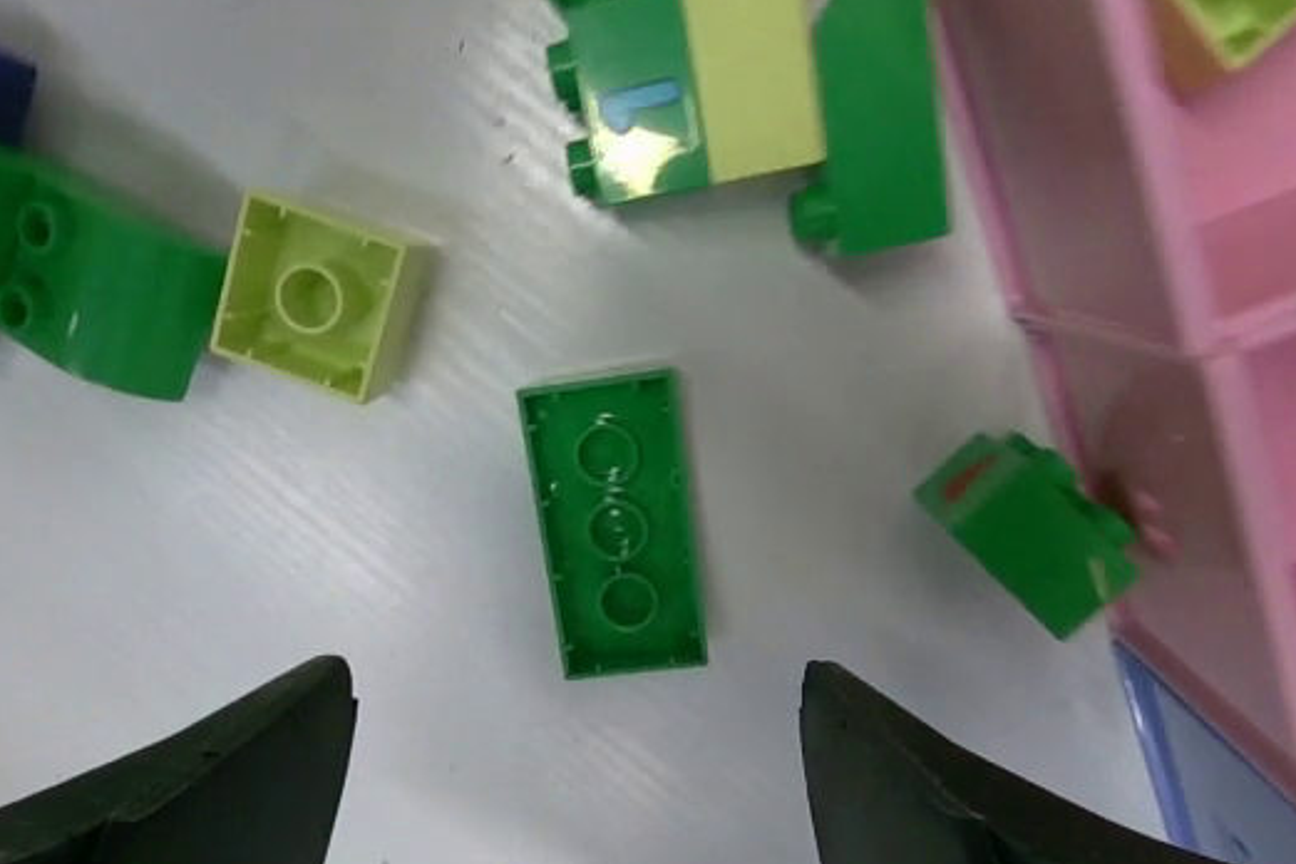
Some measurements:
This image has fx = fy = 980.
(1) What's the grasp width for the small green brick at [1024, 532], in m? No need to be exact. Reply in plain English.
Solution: The real width of the small green brick at [1024, 532] is roughly 0.02 m.
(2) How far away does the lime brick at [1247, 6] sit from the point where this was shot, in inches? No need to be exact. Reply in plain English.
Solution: From the lens, the lime brick at [1247, 6] is about 6 in away.
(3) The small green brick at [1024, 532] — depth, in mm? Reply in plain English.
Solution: Measured from the camera, the small green brick at [1024, 532] is 179 mm away.
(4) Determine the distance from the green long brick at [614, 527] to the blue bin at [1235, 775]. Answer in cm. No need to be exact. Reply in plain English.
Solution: The green long brick at [614, 527] and the blue bin at [1235, 775] are 12 cm apart.
